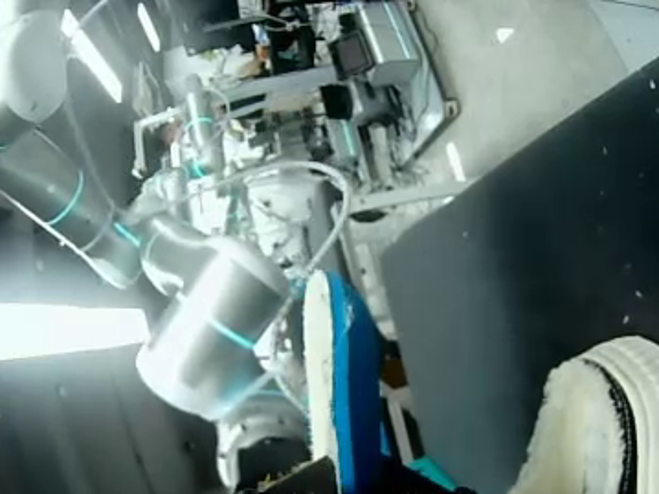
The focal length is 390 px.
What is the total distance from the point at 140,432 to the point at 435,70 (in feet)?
16.39

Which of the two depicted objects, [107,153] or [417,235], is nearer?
[417,235]

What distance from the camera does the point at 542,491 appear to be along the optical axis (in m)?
0.16

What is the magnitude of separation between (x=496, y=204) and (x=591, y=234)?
0.332 feet

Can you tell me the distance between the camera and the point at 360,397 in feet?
0.32

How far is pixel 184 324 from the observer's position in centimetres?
34.8

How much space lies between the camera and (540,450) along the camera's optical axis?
168 mm

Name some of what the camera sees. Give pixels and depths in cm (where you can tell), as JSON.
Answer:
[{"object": "insole", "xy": [335, 419]}, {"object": "fleece-lined shoe", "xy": [608, 493], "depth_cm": 10.4}]

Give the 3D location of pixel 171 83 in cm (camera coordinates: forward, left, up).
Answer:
(675.6, 310.1, 334.4)

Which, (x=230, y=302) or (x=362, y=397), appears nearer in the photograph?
(x=362, y=397)

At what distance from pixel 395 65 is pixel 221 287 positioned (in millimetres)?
1691

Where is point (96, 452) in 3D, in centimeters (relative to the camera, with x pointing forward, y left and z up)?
(306.9, 249.5, -196.2)

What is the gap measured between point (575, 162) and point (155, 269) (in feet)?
1.66

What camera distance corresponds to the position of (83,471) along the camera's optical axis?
2.44 metres

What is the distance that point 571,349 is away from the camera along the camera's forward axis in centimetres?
20.5

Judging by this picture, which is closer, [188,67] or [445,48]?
[445,48]

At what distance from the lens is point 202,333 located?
1.127ft

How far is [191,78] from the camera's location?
5.857ft
